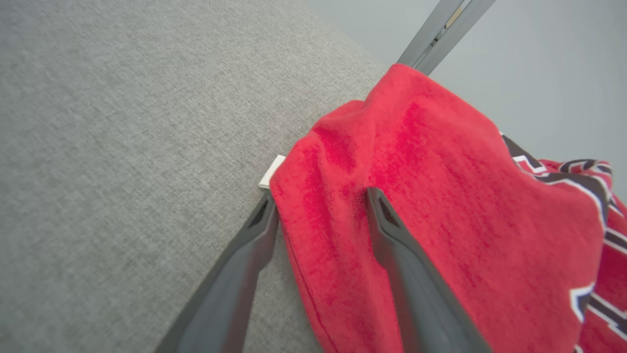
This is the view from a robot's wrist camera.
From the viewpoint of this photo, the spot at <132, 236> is 9.5 cm away.
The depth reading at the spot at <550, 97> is 43.0 cm.
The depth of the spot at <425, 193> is 10.7 cm.
